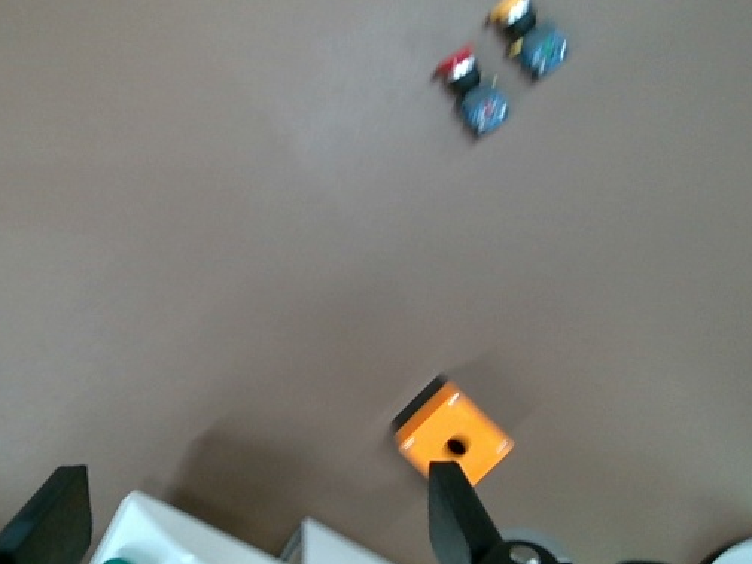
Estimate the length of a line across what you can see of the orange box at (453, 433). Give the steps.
True size ≈ 8.0 cm
Opposite edges: (419, 468), (479, 408)
Size in pixels = √((479 − 419)² + (468 − 408)²) = 85 px
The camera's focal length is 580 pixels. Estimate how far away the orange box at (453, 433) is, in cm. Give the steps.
Depth = focal length × true size / size in pixels = 580 × 8.0 / 85 = 54.6 cm
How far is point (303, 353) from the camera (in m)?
0.593
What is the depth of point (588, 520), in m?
0.606
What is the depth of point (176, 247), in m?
0.585
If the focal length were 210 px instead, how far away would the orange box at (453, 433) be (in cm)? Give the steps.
Depth = focal length × true size / size in pixels = 210 × 8.0 / 85 = 19.8 cm
